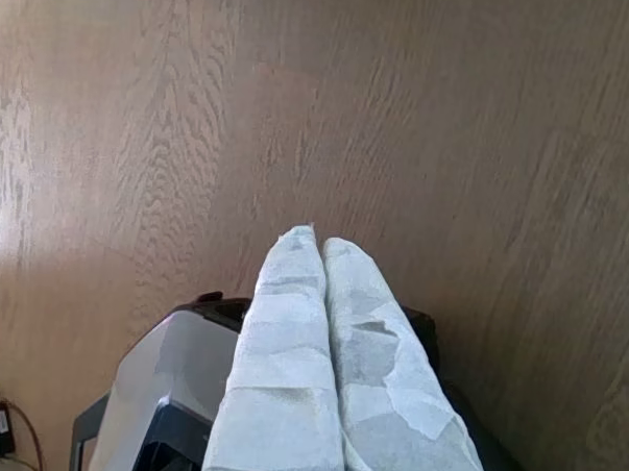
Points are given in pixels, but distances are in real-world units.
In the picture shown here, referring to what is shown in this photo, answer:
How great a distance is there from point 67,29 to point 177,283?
0.451 meters

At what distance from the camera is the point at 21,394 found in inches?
49.66

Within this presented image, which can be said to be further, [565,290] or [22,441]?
[22,441]

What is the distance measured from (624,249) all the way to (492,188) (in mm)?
135

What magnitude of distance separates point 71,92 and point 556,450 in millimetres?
872

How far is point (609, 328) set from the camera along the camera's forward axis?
0.649 meters

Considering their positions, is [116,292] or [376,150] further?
[116,292]

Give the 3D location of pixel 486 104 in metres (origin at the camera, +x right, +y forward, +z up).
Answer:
(0.170, 0.700, 0.128)

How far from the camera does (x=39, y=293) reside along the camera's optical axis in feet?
3.903

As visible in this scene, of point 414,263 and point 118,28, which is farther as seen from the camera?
point 118,28

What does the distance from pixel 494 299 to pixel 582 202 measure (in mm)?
127

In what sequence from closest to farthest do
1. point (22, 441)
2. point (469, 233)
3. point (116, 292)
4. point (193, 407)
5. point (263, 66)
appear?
point (193, 407) < point (469, 233) < point (263, 66) < point (116, 292) < point (22, 441)

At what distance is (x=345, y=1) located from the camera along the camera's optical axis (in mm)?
782

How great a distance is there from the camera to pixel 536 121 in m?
0.675

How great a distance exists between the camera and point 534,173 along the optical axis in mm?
679

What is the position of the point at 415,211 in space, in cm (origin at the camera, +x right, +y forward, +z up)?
(10.9, 75.2, 2.5)

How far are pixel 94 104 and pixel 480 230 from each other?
644 mm

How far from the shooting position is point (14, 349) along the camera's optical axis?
4.136ft

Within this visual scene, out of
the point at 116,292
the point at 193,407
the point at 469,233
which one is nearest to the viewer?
the point at 193,407

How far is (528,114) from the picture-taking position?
0.678 m

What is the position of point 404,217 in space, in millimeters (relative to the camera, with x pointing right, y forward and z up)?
(98, 761, 18)

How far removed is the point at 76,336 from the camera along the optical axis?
1.133m

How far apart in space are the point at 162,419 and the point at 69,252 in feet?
1.875
